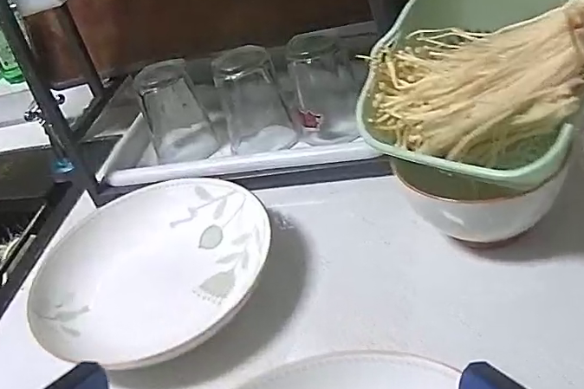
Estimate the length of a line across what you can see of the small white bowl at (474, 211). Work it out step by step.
True span ≈ 8.7 cm
Opposite edges: (408, 202), (552, 203)
Span in the image = √((552 - 408)² + (203 - 202)²) = 144 px
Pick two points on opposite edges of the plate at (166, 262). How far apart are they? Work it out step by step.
True span ≈ 18.2 cm
Opposite edges: (33, 334), (268, 217)
Span in the image = √((268 - 33)² + (334 - 217)²) = 263 px
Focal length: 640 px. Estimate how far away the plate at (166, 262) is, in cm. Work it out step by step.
Distance from the camera = focal length · true span / span in the image = 640 · 18.2 / 263 = 44.3 cm
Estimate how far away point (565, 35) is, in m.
0.292
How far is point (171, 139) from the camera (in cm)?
58.6
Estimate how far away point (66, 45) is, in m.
0.585
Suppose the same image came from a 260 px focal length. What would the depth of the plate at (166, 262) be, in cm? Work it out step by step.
Distance from the camera = focal length · true span / span in the image = 260 · 18.2 / 263 = 18.0 cm
